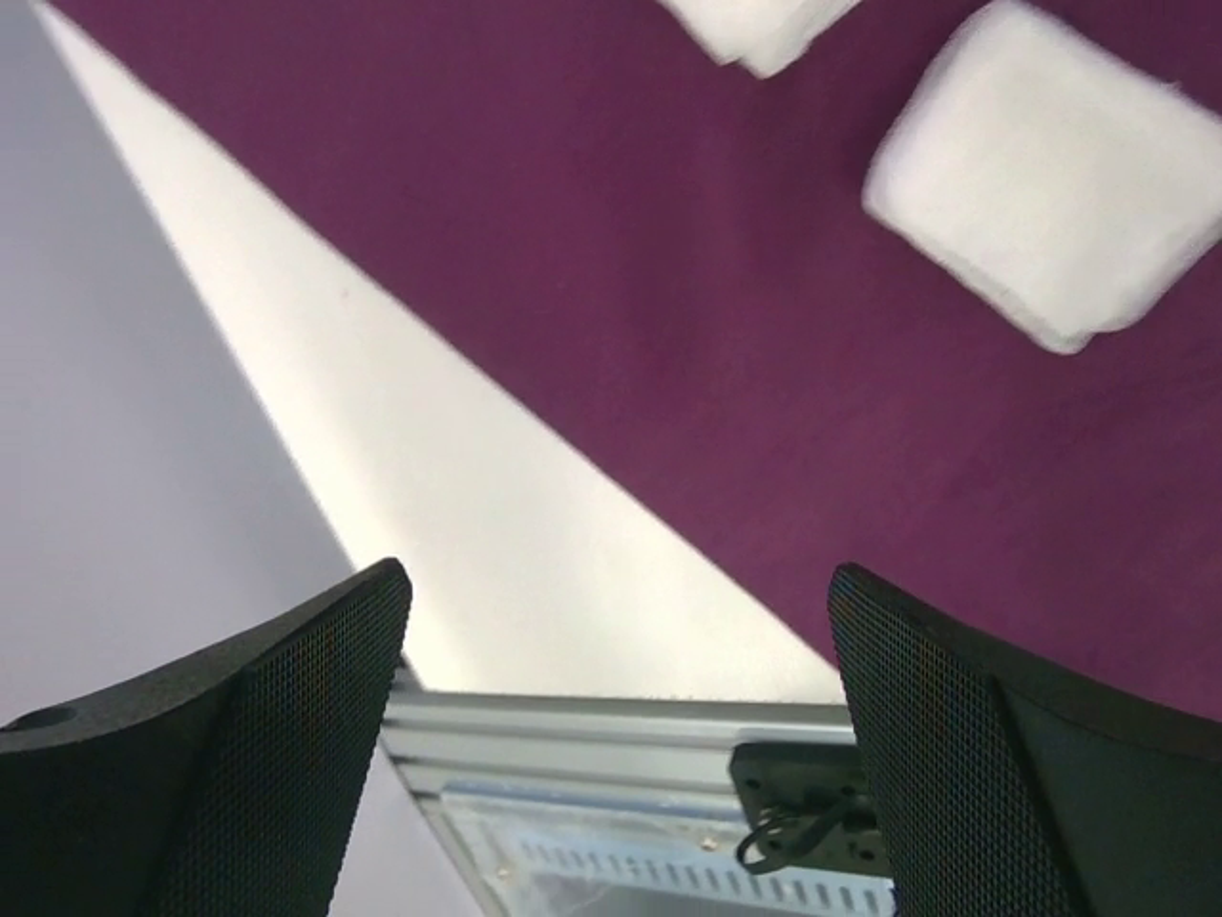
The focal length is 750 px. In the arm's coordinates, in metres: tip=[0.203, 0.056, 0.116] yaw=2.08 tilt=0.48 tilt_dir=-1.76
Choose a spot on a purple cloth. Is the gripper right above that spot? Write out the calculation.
Purple cloth: at (625, 220)
Spot straight below the gripper: (743, 367)
Offset right in the image ≈ -0.039 m
Offset up in the image ≈ 0.041 m
Image right, in the arm's axes = (cos(yaw), sin(yaw)) = (cos(2.08), sin(2.08)) = (-0.487, 0.873)
Image up, in the arm's axes = (-sin(yaw), cos(yaw)) = (-0.873, -0.487)
Move = offset right × image right + offset up × image up = -0.039 × (-0.487, 0.873) + 0.041 × (-0.873, -0.487) = (-0.017, -0.054) m
New position = tip + move = (0.203, 0.056) + (-0.017, -0.054) = (0.186, 0.002) m
Length of the move = √((-0.017)² + (-0.054)²) = 0.057 m
Lined up (within 0.02 m)? 0.057 ≥ 0.02, so no
